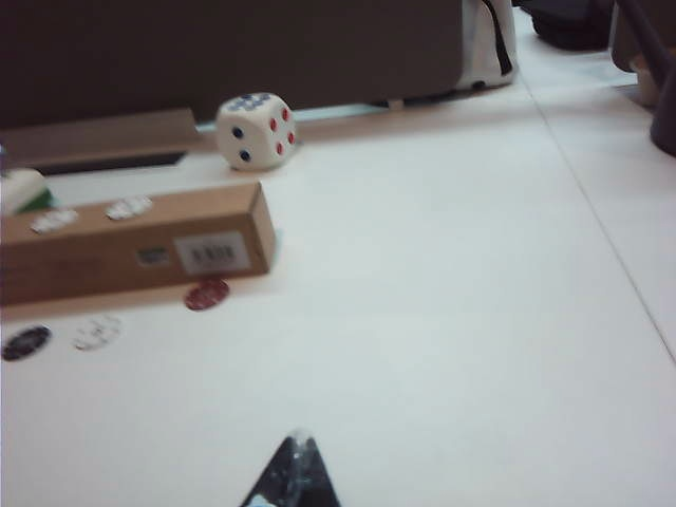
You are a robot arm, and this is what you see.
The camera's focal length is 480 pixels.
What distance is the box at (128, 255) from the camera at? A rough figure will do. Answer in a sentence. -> The z-distance from the camera to the box at (128, 255) is 429 millimeters.
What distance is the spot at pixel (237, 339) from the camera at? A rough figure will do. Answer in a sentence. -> The z-distance from the camera to the spot at pixel (237, 339) is 372 millimeters.
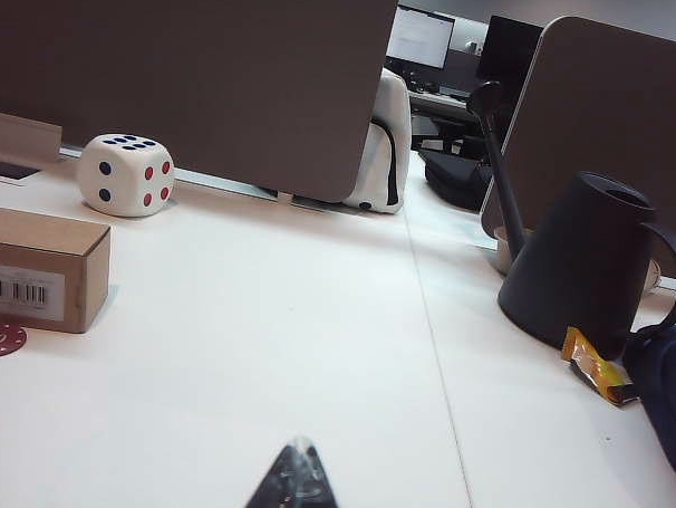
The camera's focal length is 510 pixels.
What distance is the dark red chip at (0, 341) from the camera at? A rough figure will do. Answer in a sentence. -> The z-distance from the camera to the dark red chip at (0, 341) is 368 millimeters.
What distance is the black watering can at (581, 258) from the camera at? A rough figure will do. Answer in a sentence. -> The z-distance from the camera to the black watering can at (581, 258) is 523 millimeters.
